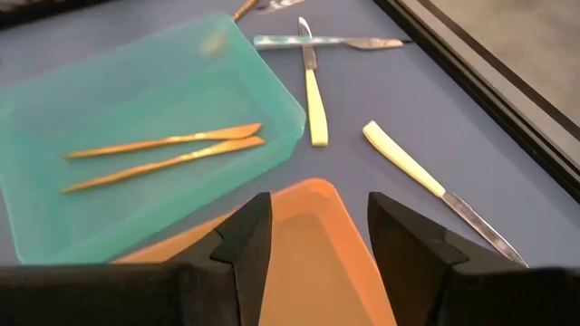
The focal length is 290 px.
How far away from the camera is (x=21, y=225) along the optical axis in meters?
0.247

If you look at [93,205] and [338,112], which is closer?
[93,205]

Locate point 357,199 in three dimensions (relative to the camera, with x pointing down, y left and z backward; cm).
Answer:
(3.9, -7.0, -31.0)

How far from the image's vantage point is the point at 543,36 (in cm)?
172.7

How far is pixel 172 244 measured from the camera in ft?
0.733

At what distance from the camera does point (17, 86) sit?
287mm

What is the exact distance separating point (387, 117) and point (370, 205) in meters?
0.282

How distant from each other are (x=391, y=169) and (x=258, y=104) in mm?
173

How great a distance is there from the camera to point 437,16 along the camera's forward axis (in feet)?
5.751

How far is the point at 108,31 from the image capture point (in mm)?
408

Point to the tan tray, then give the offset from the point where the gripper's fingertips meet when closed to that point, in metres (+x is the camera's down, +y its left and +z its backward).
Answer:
(308,263), offset (0.077, -0.006, -0.170)

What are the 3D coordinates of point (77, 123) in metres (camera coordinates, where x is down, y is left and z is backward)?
(-0.046, 0.248, -0.336)

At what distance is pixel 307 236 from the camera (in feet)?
0.952

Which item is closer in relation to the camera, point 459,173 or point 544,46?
point 459,173

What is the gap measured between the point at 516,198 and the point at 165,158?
1.277ft

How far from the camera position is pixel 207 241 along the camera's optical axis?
0.226ft

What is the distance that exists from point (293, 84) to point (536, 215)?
1.027 feet

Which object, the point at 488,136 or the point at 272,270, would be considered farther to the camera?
the point at 488,136
